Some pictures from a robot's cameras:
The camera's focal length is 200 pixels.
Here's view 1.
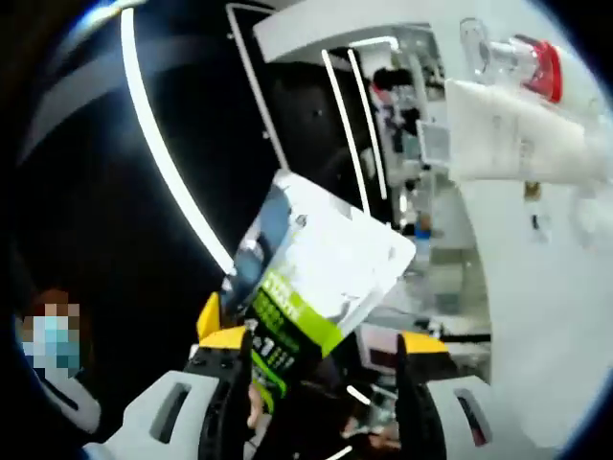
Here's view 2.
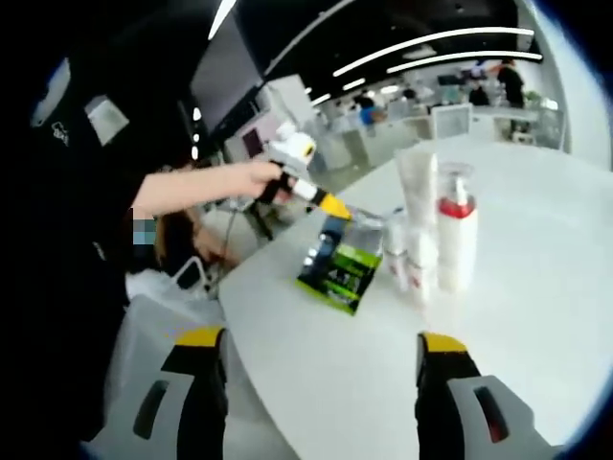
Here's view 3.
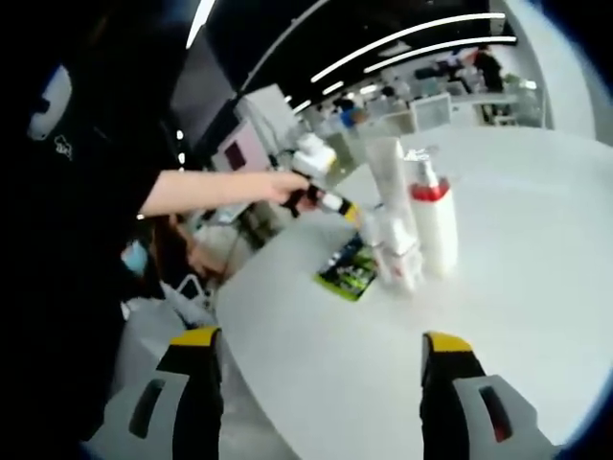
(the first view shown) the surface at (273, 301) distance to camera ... 15 centimeters
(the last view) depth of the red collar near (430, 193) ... 18 centimeters
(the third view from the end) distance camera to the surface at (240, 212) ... 228 centimeters
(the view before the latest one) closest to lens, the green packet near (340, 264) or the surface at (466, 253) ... The surface at (466, 253)
